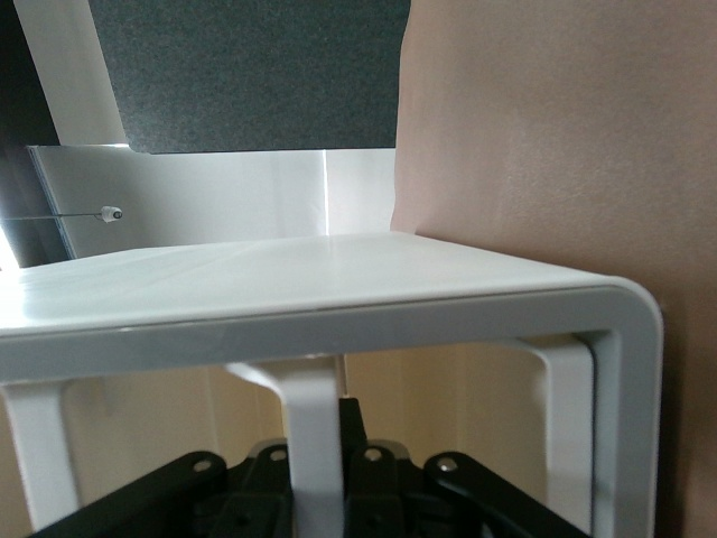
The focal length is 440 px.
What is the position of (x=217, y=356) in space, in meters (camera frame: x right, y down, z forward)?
(-0.032, 0.019, 0.097)

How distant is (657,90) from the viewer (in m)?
0.12

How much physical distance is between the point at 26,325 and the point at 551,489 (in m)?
0.14

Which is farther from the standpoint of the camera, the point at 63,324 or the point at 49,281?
the point at 49,281

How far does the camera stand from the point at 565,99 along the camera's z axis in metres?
0.16

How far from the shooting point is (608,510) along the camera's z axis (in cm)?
11.2

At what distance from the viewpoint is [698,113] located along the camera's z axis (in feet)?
0.34

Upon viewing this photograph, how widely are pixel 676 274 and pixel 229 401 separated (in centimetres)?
19.3

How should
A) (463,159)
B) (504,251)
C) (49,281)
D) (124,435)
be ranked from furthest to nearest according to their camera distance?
(463,159), (504,251), (49,281), (124,435)

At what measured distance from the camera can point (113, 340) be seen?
9.6 cm

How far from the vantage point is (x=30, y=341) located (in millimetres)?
95

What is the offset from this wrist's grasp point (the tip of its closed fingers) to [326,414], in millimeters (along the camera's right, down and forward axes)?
(2, -29, -61)

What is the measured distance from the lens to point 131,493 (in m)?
0.10

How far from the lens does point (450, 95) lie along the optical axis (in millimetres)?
300

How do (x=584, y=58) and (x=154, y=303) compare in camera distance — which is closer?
(x=154, y=303)

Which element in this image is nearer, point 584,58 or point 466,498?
point 466,498

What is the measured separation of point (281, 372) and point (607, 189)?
0.376ft

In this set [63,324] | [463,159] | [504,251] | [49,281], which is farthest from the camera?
[463,159]

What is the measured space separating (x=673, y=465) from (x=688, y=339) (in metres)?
0.04

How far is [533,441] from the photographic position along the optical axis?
124 millimetres

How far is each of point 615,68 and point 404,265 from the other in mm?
89

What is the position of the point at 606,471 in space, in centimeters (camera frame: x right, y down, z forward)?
(6.4, 5.1, 11.2)

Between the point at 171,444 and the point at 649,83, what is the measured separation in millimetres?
196

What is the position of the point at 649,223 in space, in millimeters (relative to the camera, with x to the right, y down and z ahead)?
(80, -14, 120)

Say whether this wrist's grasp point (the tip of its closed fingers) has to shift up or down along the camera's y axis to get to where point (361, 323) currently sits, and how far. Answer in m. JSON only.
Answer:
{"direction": "up", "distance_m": 0.051}

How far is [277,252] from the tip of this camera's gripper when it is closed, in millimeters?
131

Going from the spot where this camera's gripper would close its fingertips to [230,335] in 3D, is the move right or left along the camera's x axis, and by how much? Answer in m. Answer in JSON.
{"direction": "left", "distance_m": 0.019}
